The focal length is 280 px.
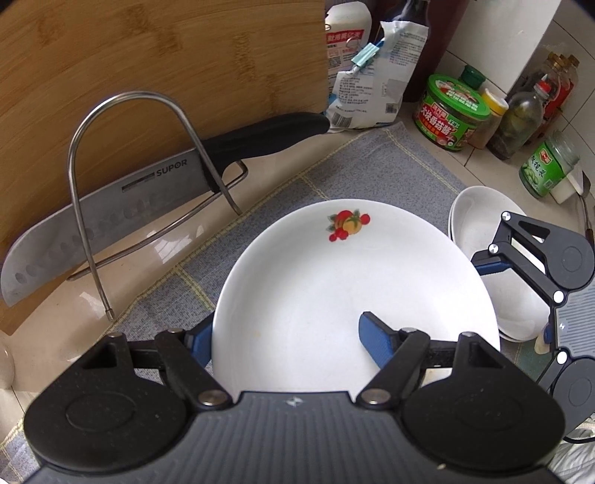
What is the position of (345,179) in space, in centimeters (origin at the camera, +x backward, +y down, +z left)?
(-28.3, -7.5, -5.4)

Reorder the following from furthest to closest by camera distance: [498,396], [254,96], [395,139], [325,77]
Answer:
[395,139], [325,77], [254,96], [498,396]

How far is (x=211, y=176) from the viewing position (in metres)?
0.187

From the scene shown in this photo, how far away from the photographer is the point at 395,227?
17.0cm

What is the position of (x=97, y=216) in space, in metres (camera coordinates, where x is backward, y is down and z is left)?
(-0.138, -0.021, 0.120)

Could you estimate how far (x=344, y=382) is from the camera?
0.137m

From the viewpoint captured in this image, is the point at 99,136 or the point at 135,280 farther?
the point at 135,280

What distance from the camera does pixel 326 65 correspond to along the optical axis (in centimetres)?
22.1

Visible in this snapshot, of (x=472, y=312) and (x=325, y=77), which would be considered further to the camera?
(x=325, y=77)

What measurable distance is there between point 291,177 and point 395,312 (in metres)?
0.171

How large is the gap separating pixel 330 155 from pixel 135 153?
0.209 metres

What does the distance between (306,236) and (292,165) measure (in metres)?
0.146

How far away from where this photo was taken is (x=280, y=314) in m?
0.149

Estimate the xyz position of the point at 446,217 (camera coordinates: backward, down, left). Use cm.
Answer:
(-28.3, -3.7, -17.4)

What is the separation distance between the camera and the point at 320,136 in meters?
0.311

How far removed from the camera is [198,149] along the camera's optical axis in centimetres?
15.5

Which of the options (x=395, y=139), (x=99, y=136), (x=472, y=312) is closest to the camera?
(x=99, y=136)

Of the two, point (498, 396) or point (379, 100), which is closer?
point (498, 396)

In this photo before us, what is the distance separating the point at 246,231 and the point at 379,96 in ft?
0.735

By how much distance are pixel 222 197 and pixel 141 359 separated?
0.602 feet

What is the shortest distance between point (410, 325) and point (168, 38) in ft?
0.755

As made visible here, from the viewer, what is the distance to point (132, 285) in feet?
0.659

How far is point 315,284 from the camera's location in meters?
0.160
